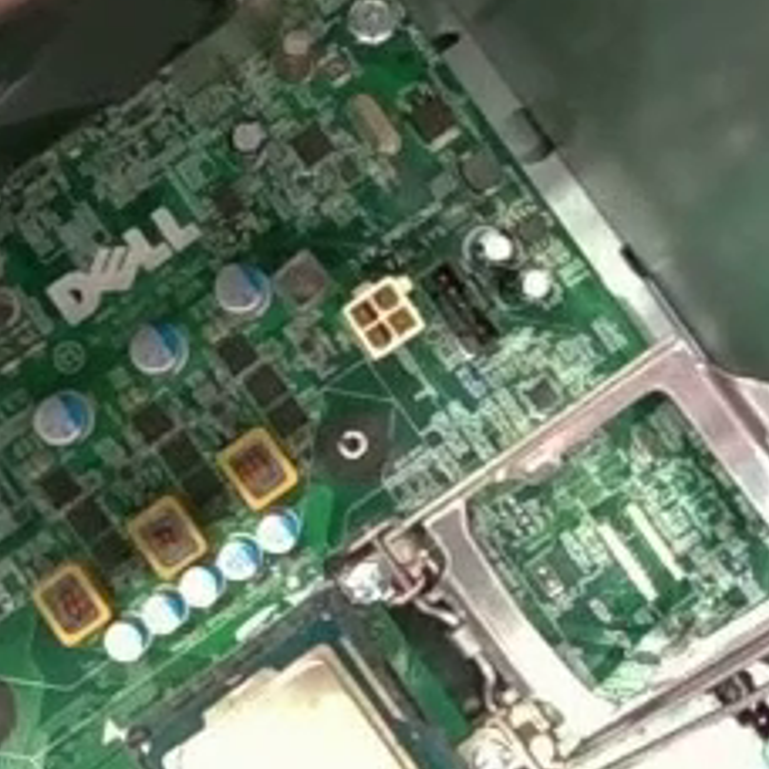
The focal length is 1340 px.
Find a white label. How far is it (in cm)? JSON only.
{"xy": [139, 254], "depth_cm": 22.0}
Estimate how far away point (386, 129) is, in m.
0.222
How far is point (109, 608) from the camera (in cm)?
21.1
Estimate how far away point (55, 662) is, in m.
0.218
